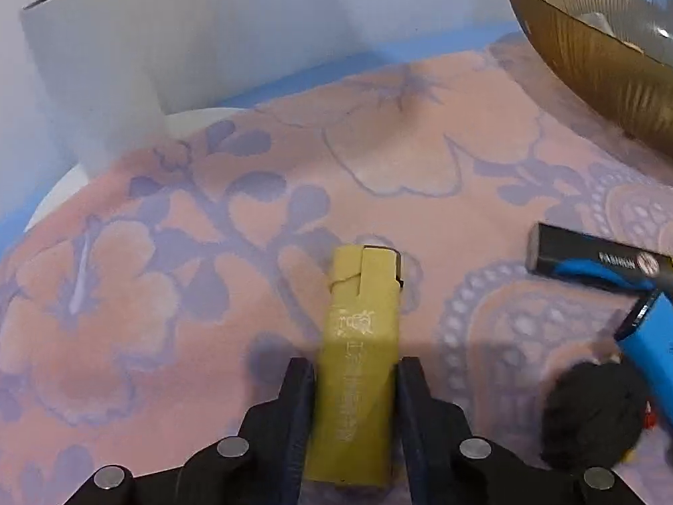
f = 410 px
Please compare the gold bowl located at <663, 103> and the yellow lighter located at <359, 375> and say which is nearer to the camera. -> yellow lighter
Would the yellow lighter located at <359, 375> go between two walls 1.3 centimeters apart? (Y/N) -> N
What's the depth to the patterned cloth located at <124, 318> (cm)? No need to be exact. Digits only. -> 13
